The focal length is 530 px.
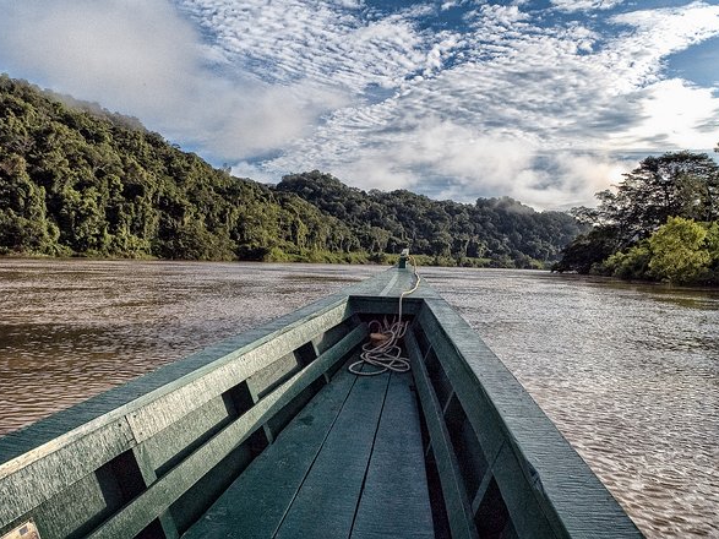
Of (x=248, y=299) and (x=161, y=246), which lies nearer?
(x=248, y=299)

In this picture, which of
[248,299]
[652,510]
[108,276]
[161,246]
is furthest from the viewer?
[161,246]

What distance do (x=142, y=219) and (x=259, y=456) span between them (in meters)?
69.8

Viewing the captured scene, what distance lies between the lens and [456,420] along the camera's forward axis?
2459 millimetres

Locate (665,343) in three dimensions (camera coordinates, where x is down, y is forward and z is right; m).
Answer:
(1.11, 8.05, 4.60)

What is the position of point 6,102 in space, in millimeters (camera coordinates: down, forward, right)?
(-20463, 64960, -43198)

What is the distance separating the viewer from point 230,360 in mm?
2154

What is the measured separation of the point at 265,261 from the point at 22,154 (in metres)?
30.7

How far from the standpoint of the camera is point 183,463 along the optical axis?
5.41 feet

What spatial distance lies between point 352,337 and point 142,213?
222ft

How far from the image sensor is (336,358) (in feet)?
12.7

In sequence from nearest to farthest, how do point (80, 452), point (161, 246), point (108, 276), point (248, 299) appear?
point (80, 452)
point (248, 299)
point (108, 276)
point (161, 246)

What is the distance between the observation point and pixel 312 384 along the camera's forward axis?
350 cm

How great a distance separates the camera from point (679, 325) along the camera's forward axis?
410 inches

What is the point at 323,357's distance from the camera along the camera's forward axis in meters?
3.53

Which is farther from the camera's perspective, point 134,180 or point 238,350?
point 134,180

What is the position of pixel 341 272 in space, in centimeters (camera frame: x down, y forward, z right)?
(22, 3787, -131)

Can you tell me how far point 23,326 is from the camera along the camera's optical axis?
24.2 ft

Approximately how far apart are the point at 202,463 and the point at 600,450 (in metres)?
2.83

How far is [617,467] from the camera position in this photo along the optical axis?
3285mm

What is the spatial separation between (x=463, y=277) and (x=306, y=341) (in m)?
34.5

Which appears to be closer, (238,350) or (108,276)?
(238,350)

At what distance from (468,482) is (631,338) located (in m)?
7.65
